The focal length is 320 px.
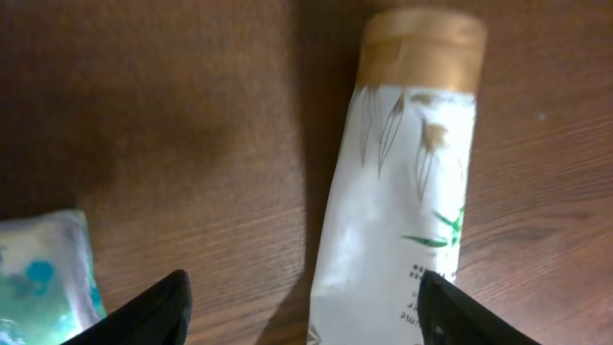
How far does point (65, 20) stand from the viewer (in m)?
0.11

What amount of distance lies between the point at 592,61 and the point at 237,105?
9.36 inches

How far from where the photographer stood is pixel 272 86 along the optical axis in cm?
14.1

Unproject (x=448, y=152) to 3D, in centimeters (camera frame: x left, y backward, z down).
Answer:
(-5.3, -12.1, -0.7)

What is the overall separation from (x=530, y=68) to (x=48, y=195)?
0.840 feet

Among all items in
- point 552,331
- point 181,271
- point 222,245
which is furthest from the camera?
point 552,331

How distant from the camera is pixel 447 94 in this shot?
0.391 feet

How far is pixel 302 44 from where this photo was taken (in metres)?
0.14

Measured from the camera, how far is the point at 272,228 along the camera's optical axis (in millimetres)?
149

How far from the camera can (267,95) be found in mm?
140

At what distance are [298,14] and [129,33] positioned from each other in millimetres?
69

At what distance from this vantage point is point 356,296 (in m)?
0.14

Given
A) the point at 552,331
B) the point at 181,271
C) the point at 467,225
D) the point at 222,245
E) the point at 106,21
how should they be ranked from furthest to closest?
the point at 552,331 → the point at 467,225 → the point at 222,245 → the point at 106,21 → the point at 181,271

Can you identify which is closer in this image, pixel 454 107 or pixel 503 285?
pixel 454 107

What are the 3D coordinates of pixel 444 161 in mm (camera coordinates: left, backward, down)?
(-52, -121, -4)

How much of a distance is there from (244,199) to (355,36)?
0.302 ft

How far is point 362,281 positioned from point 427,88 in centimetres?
8.3

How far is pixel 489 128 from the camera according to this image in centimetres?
18.9

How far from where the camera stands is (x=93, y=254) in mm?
124

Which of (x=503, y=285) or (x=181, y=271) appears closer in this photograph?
(x=181, y=271)

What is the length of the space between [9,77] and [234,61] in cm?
7.8

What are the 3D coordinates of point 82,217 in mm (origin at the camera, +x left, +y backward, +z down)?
(85, -118, 17)

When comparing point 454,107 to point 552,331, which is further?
point 552,331
